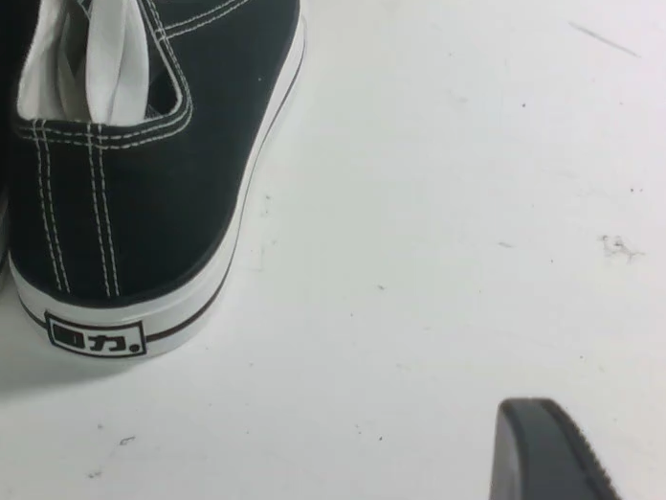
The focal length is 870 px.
Question: Find the difference in distance from the camera, the spot at pixel (419,289) versus the spot at pixel (72,142). I need it in mm. Use a full sentence.
Answer: The camera's distance to the spot at pixel (419,289) is greater than its distance to the spot at pixel (72,142) by 78 mm.

Question: Could you estimate how much farther the spot at pixel (363,1) is from the camera than the spot at pixel (104,193) (mm)? Use a full sentence.
Answer: The spot at pixel (363,1) is farther from the camera than the spot at pixel (104,193) by 213 mm.

Question: Which is farther out, the spot at pixel (150,343) or the spot at pixel (440,27)? Use a full sentence.
Answer: Out of the spot at pixel (150,343) and the spot at pixel (440,27), the one further from the camera is the spot at pixel (440,27).

Question: distance the spot at pixel (126,456) and the spot at pixel (363,1)
I need it in mm. Use a full sentence.
Answer: The vector from the spot at pixel (126,456) to the spot at pixel (363,1) has a length of 283 mm.

Question: How far apart, point to point, are the spot at pixel (440,27) and the spot at pixel (150,343) (mm)? Use a full sentence.
Answer: The segment joining the spot at pixel (440,27) and the spot at pixel (150,343) has a length of 241 mm.

Question: Tell me the distance from the viewpoint to the spot at pixel (126,456). I need it in mm. Use a full sentence.
Answer: The estimated depth of the spot at pixel (126,456) from the camera is 244 mm.

